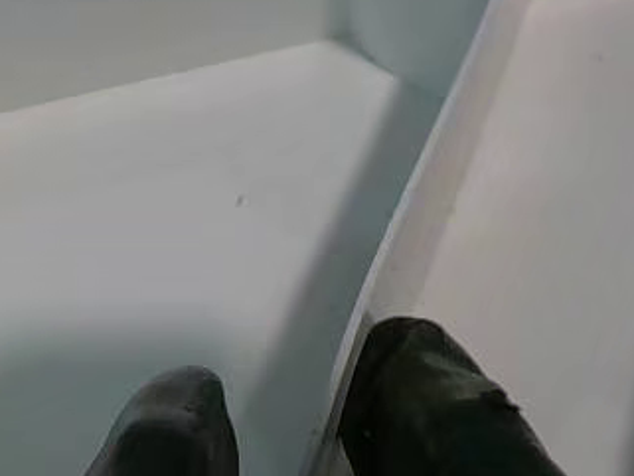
What's the depth to the spot at (157, 427), in cm?
8
Tell me the distance between the camera and the spot at (603, 6). In cm, please.
16
I'm trying to figure out if the spot at (623, 147) or the spot at (380, 317) is closer to the camera. Which?
spot at (380, 317)
depth of the spot at (36, 228)
In cm, please.
17
Tell me if the spot at (550, 326) is beyond 24 centimeters from the camera.
nope
